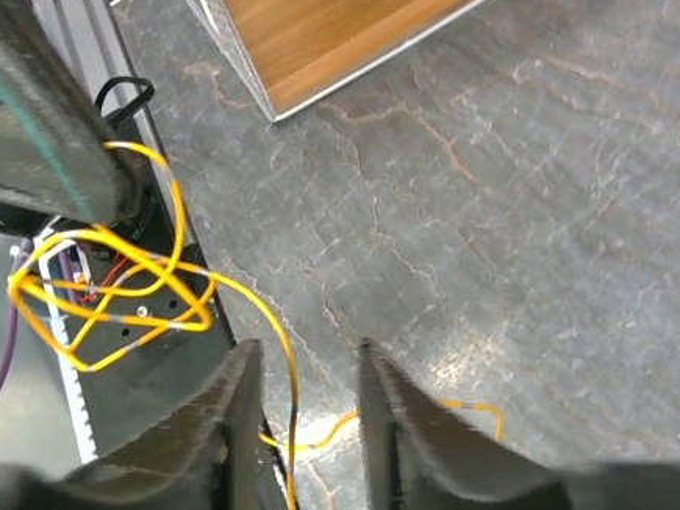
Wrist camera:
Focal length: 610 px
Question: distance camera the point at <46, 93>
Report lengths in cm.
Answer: About 13 cm from the camera.

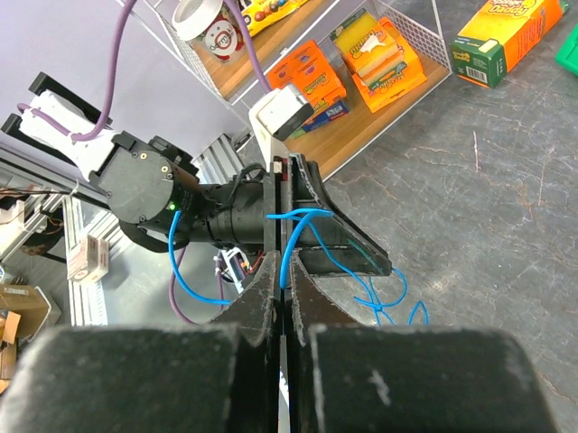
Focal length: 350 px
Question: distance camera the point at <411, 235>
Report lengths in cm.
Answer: About 51 cm from the camera.

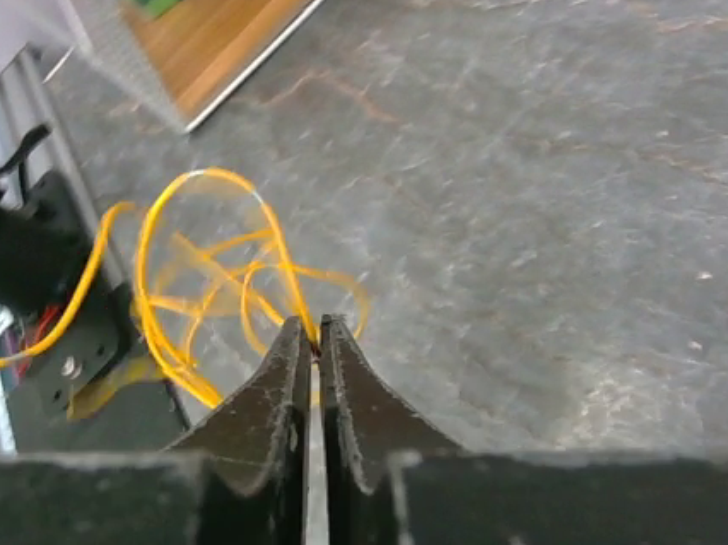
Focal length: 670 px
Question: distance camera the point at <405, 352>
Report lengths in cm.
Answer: About 29 cm from the camera.

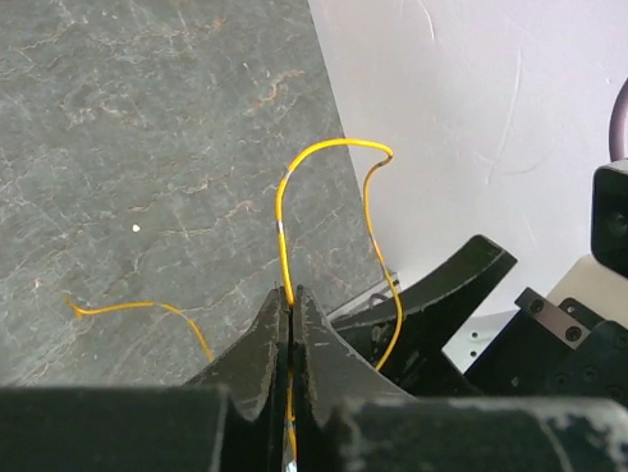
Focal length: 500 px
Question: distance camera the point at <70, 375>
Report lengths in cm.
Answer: About 34 cm from the camera.

